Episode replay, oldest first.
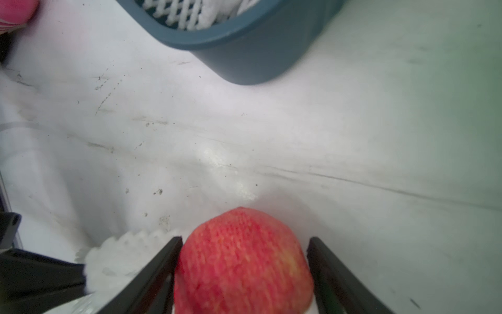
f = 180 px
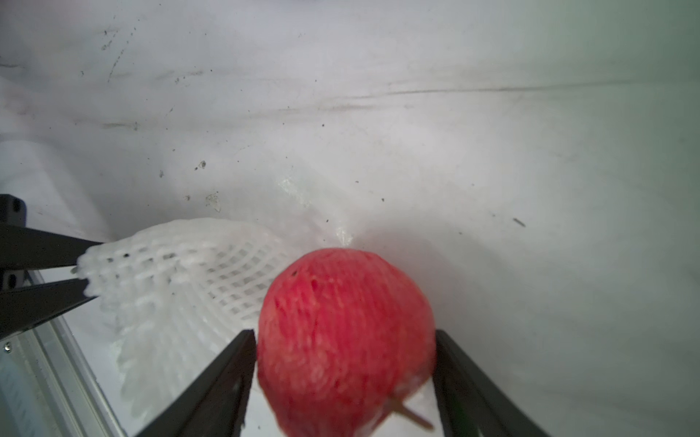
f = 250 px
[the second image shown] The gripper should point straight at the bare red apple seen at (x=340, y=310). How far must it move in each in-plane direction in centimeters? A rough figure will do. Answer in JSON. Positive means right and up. {"right_cm": 0, "up_cm": 3}
